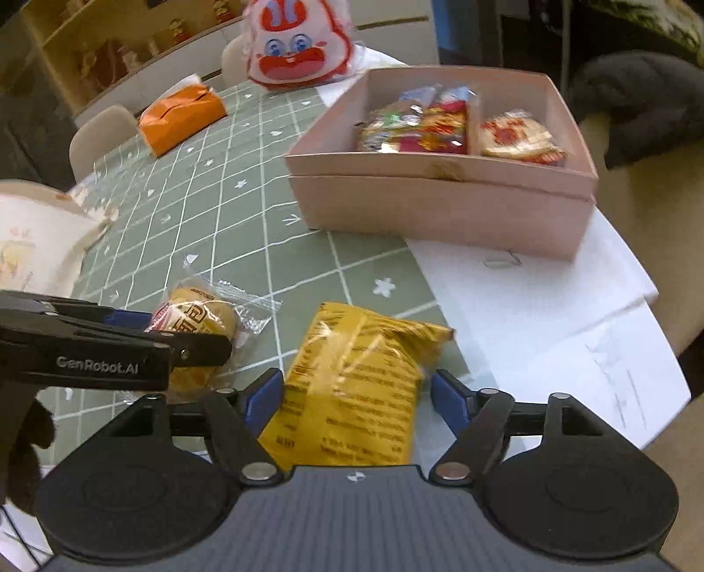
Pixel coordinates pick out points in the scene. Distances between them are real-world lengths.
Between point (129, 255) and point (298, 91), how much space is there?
39.3 cm

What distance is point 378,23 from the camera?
3.302ft

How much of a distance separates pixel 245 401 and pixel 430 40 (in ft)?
5.07

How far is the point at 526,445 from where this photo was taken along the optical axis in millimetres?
122

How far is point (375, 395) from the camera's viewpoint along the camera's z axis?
13.6cm

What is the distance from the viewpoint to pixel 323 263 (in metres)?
0.23

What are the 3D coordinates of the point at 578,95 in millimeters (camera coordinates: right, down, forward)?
(390, -354, 392)

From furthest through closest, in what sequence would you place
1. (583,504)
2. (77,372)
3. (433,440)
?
(433,440) > (77,372) > (583,504)

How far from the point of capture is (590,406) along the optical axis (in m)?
0.14

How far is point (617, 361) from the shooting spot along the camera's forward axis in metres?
0.14

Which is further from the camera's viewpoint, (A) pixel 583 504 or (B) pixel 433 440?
(B) pixel 433 440

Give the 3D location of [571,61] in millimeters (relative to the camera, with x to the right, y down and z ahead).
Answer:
(1374, -1507, 1329)

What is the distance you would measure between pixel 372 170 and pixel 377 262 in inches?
2.38

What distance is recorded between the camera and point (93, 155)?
3.191 feet

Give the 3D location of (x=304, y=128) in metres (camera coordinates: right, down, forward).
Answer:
(-0.066, -0.214, 0.373)

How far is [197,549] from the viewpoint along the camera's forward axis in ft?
0.11

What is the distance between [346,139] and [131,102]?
144.5 centimetres

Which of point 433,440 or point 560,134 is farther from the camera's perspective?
point 560,134

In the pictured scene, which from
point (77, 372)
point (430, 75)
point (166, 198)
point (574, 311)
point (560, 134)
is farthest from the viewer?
point (166, 198)

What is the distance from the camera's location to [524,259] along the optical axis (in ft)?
0.64

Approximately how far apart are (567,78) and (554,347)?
2.34 m

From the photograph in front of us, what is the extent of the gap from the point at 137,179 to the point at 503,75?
21.67 inches

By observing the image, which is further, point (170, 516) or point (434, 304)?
point (434, 304)
